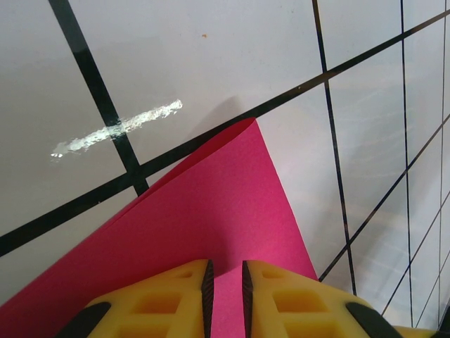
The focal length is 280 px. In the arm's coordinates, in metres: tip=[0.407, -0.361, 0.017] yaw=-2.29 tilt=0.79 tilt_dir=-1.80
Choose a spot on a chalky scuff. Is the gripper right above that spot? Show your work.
Chalky scuff: at (116, 129)
Going straight down, the gripper lands at: (223, 269)
Gap right in the picture ≈ -0.033 m
Gap up in the picture ≈ 0.047 m
Picture right, in the arm's axes = (cos(yaw), sin(yaw)) = (cos(-2.29), sin(-2.29)) = (-0.659, -0.752)
Picture up, in the arm's axes = (-sin(yaw), cos(yaw)) = (0.752, -0.659)
Move = gap right * picture right + gap up * picture up = -0.033 * (-0.659, -0.752) + 0.047 * (0.752, -0.659) = (0.057, -0.006) m
Target = tip + move = (0.407, -0.361) + (0.057, -0.006) = (0.464, -0.367) m
Length of the move = sqrt(0.057^2 + (-0.006)^2) = 0.057 m
Lined up (within 0.02 m)? 0.057 >= 0.02, so no
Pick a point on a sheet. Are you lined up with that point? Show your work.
Sheet: at (211, 212)
Going straight down, the gripper lands at: (223, 269)
Gap right in the picture ≈ -0.006 m
Gap up in the picture ≈ 0.022 m
Picture right, in the arm's axes = (cos(yaw), sin(yaw)) = (cos(-2.29), sin(-2.29)) = (-0.659, -0.752)
Picture up, in the arm's axes = (-sin(yaw), cos(yaw)) = (0.752, -0.659)
Move = gap right * picture right + gap up * picture up = -0.006 * (-0.659, -0.752) + 0.022 * (0.752, -0.659) = (0.020, -0.010) m
Target = tip + move = (0.407, -0.361) + (0.020, -0.010) = (0.427, -0.371) m
Length of the move = sqrt(0.020^2 + (-0.010)^2) = 0.022 m
Lined up (within 0.02 m)? 0.022 >= 0.02, so no
